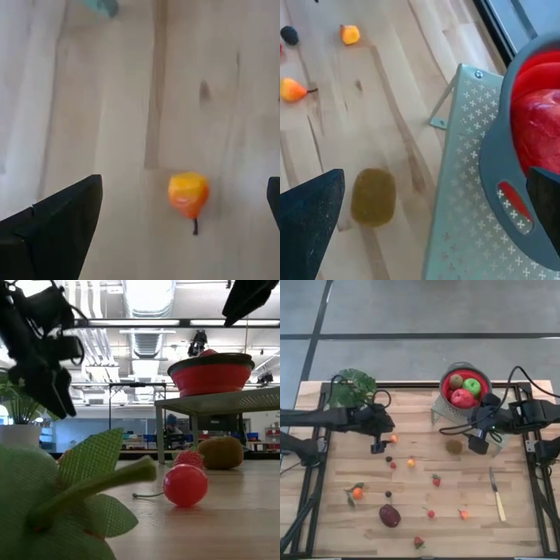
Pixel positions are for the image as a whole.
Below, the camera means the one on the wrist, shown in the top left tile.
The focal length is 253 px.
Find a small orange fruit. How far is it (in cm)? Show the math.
Pixel: (187, 193)
Edges: (168, 196), (203, 206)
Size in the image = √((203 - 168)² + (206 - 196)²) = 36 px
Real size ≈ 2.5 cm
Depth = focal length × real size / size in the image = 253 × 2.5 / 36 = 17.6 cm
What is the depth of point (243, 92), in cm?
20.7
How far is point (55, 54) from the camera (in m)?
0.248
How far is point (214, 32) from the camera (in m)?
0.224
